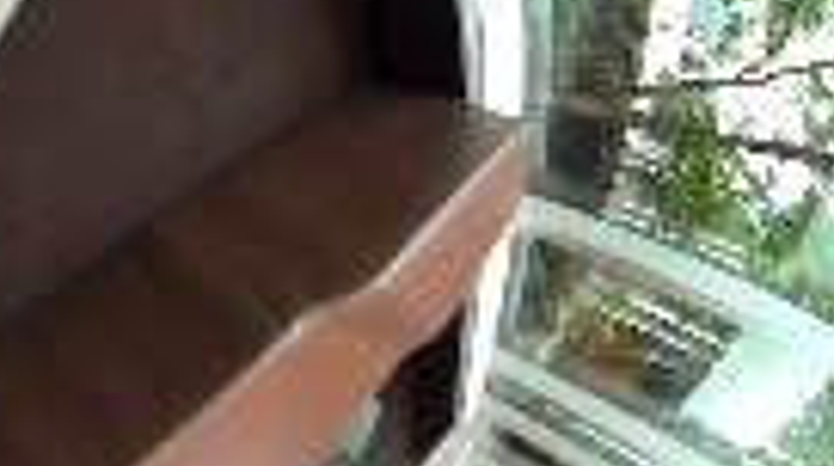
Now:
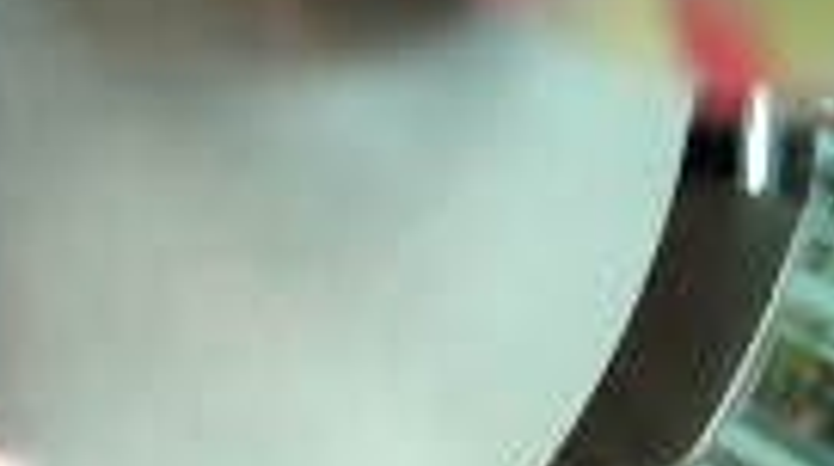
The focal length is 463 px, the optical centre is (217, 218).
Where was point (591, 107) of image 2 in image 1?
out of view
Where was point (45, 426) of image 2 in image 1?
out of view
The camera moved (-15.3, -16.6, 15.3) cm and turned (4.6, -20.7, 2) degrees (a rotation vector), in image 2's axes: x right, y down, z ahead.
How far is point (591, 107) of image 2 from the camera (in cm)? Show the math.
Same point in image 1: out of view, so can't triangulate
Depth by eye ≈ 9.0 cm
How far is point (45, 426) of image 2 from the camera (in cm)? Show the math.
Same point in image 1: out of view, so can't triangulate
Depth by eye ≈ 6.9 cm
